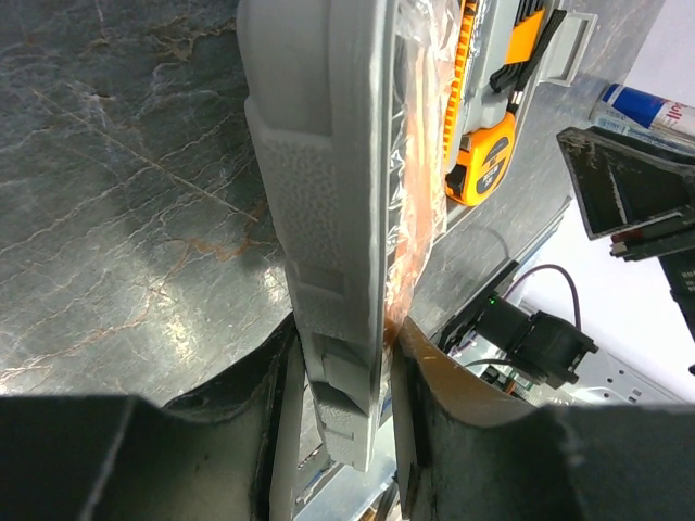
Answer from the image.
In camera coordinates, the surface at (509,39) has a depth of 217 millimeters.
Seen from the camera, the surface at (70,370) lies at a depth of 149 millimeters.
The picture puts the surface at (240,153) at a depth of 155 millimeters.
